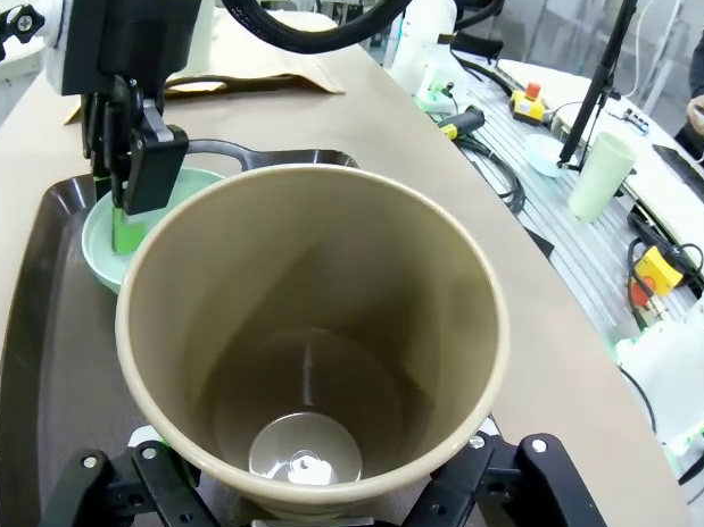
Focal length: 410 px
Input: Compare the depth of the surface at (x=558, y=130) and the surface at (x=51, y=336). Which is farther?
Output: surface at (x=558, y=130)
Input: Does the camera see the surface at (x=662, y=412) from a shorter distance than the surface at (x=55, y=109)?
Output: Yes
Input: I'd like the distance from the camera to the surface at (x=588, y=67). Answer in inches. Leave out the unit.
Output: 116.5
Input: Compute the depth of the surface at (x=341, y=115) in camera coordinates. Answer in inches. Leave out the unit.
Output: 19.4
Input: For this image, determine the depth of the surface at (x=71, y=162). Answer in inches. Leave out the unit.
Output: 14.2
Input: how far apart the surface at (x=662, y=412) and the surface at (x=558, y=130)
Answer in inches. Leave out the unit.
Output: 30.4
